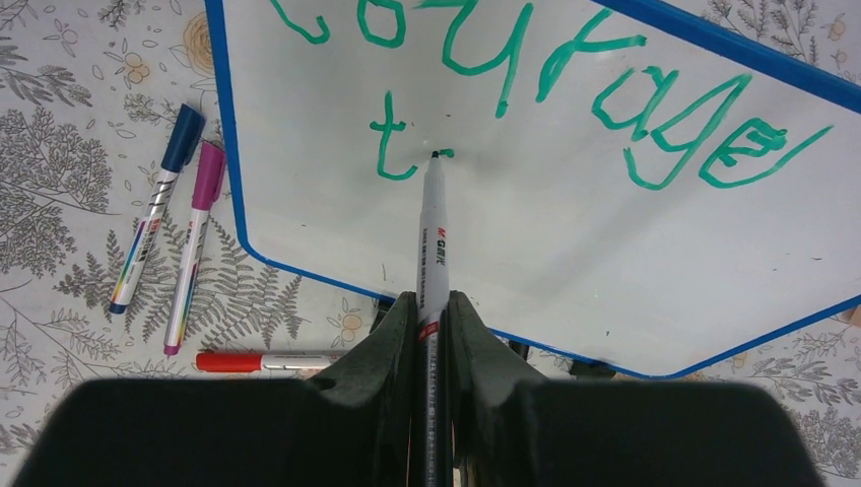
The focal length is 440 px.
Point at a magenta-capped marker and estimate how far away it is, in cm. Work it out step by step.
Location: (210, 169)
Opposite edges: (203, 209), (215, 146)
Span in the image = sqrt((215 - 203)^2 + (209 - 146)^2) = 64 px
Actual span: about 4.0 cm
Distance = focal length * actual span / span in the image = 440 * 4.0 / 64 = 27.5 cm
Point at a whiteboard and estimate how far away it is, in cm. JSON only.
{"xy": [653, 246], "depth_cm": 20.1}
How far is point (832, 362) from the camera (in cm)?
34.9
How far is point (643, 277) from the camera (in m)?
0.221
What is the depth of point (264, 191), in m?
0.227
